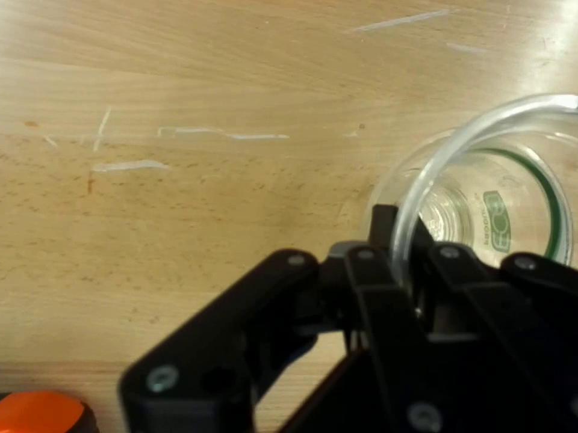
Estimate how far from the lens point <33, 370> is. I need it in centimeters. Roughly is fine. 27 centimeters
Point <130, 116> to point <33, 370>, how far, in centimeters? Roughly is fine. 16 centimeters
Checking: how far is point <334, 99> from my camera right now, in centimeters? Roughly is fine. 28 centimeters
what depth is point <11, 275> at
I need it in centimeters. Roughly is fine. 26 centimeters
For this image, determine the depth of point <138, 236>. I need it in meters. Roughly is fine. 0.27 meters
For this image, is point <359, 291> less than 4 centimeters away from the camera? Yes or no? no
